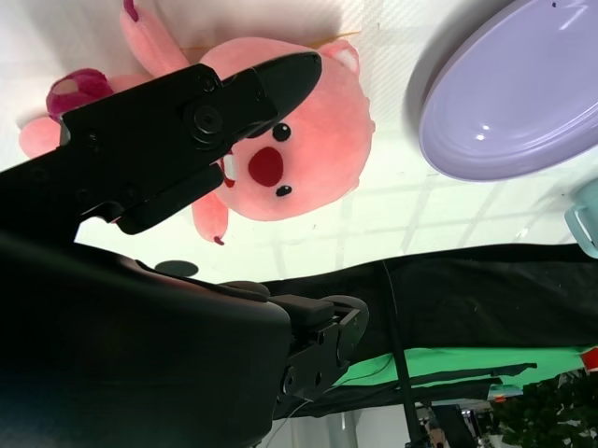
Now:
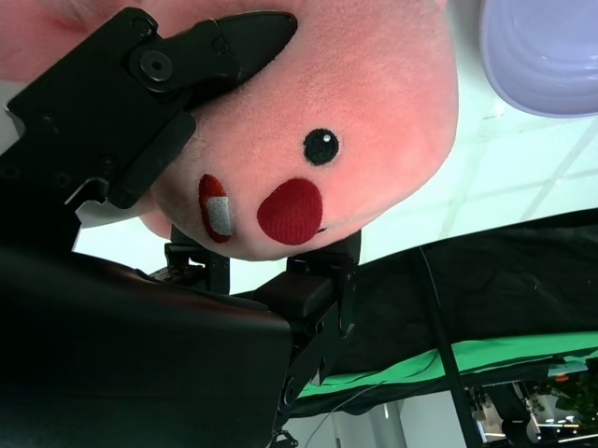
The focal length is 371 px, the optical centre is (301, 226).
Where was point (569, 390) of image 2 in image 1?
[515, 425]
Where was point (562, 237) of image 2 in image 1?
[500, 270]
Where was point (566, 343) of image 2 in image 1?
[499, 358]
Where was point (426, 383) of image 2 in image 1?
[381, 387]
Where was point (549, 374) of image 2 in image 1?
[490, 395]
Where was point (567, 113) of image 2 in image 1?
[469, 179]
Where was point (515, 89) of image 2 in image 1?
[439, 163]
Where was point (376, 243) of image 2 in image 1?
[351, 253]
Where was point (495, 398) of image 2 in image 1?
[446, 425]
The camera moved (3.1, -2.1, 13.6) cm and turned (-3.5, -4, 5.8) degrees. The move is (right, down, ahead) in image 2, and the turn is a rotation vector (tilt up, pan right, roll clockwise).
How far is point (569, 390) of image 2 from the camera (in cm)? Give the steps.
In image 1: (515, 425)
Lens distortion: small
Without the rotation = (515, 425) rotated by (3.5, 4, -5.8) degrees = (563, 381)
Parallax in y = 381 − 390 = -9 px, too small to triangulate
Depth ≈ 349.6 cm
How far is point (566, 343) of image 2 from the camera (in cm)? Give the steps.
In image 1: (499, 358)
Lens distortion: small
Without the rotation = (499, 358) rotated by (3.5, 4, -5.8) degrees = (541, 316)
Parallax in y = 316 − 343 = -27 px
Pixels from centre = 316 − 226 = 90 px
Depth = (focal length × move down − pixels from centre × move ahead) / parallax = (371 × (-2.1) − 90 × 13.6) / (-27) = (-779.1 − 1224) / (-27) = -2003.1 / (-27) = 74.2 cm
